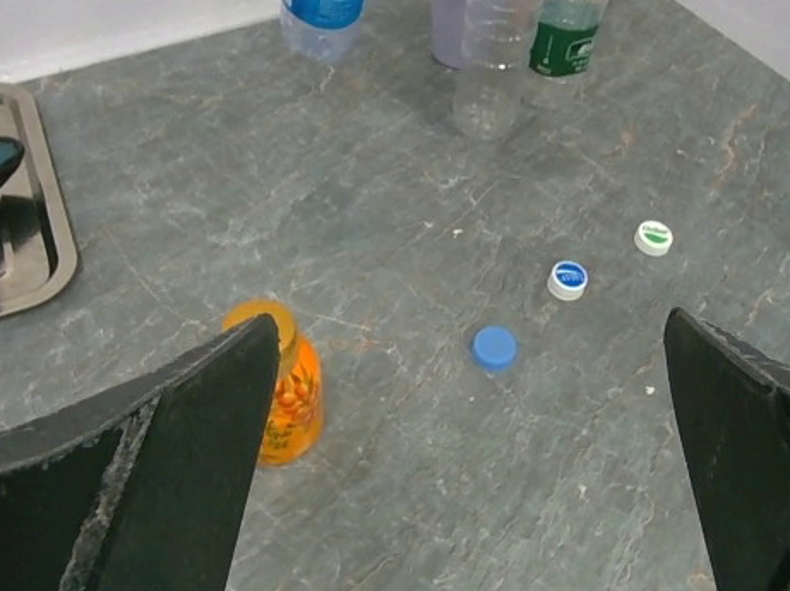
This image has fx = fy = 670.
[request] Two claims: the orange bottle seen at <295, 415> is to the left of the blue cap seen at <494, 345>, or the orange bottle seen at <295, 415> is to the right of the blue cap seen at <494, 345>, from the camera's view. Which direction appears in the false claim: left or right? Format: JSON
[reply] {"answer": "right"}
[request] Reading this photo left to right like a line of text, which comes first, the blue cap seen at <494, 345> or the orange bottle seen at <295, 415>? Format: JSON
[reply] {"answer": "the orange bottle"}
